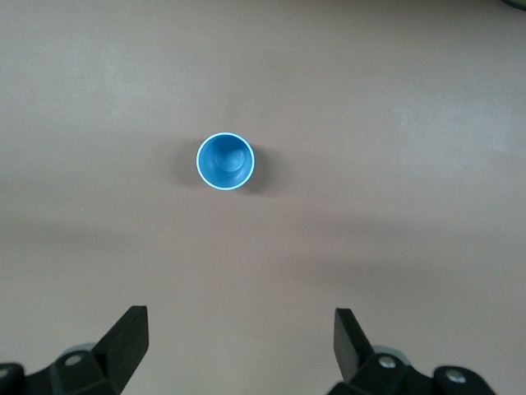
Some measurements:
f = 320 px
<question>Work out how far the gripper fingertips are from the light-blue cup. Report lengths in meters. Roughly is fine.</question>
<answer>0.40</answer>
